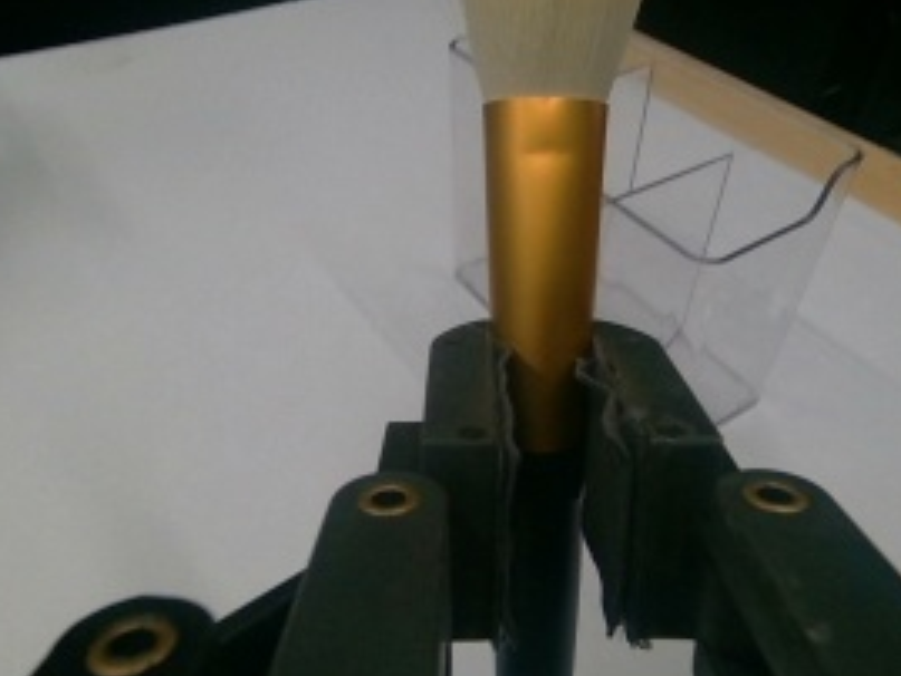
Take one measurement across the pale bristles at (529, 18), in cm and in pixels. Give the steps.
Real size ~ 1.9 cm
Endpoints: (467, 18), (634, 18)
Apparent size = 634 - 467 = 167 px
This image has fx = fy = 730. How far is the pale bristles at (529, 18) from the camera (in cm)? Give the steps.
Distance = focal length * real size / apparent size = 730 * 1.9 / 167 = 8.3 cm
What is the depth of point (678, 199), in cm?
23.2
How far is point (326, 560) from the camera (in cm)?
6.0
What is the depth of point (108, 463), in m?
0.248
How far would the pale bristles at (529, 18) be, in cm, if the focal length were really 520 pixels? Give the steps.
Distance = focal length * real size / apparent size = 520 * 1.9 / 167 = 5.9 cm
